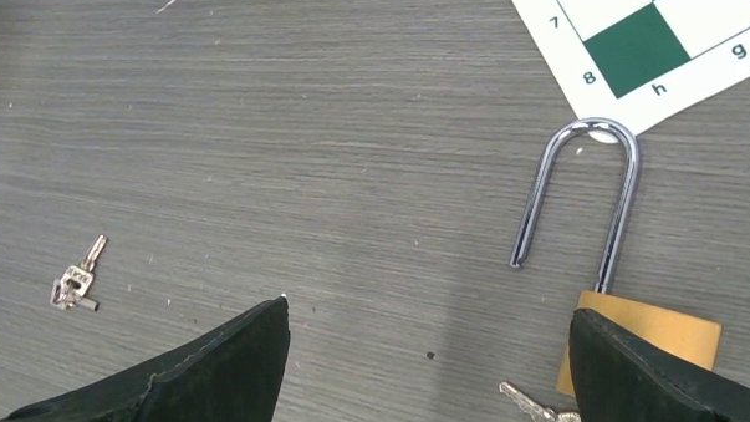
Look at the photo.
Which way does the long steel shackle need to move, left or right, to be horizontally centred in the photo?
Options: left | right
left
To place the small key at the long steel shackle, would a person move it down or up in the picture?
Options: down | up
up
Which lateral direction should the end effector move to get clear of the small key?
Options: left | right
left
Does a 50 mm forward stroke of the gripper leave the fingertips short of the long steel shackle?
Options: No | Yes
Yes
